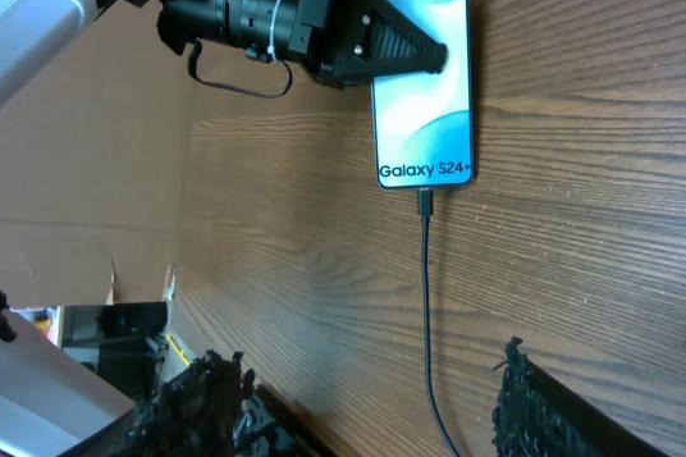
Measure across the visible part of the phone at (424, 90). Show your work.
True size ≈ 7.4 cm
Opposite edges: (373, 92), (470, 89)
Size in the image = √((470 − 373)² + (92 − 89)²) = 97 px
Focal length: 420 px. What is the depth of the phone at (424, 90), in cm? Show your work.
Depth = focal length × true size / size in the image = 420 × 7.4 / 97 = 32.0 cm
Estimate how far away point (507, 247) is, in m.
0.307
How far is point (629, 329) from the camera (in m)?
0.245
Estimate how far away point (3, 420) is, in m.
0.255
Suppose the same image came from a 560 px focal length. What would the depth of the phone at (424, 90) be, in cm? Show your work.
Depth = focal length × true size / size in the image = 560 × 7.4 / 97 = 42.7 cm
